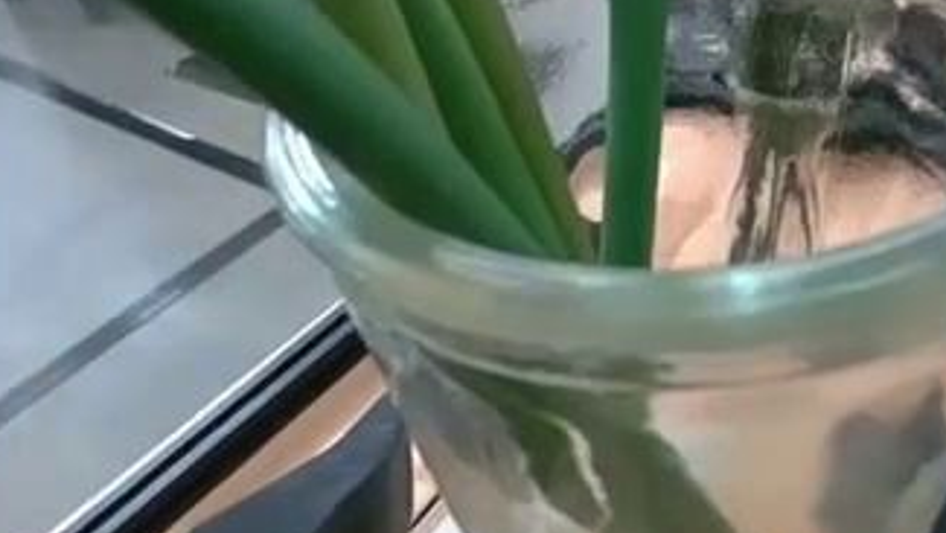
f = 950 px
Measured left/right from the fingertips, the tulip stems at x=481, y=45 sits 0.7 in left.
